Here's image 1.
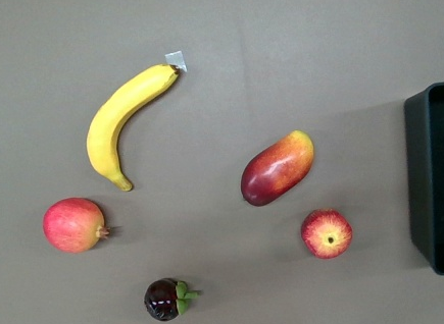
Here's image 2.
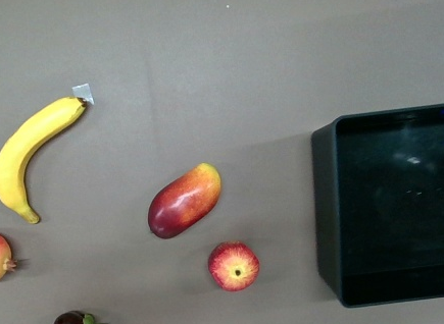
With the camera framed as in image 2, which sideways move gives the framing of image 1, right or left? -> left
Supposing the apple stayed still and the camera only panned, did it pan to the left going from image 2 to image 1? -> yes
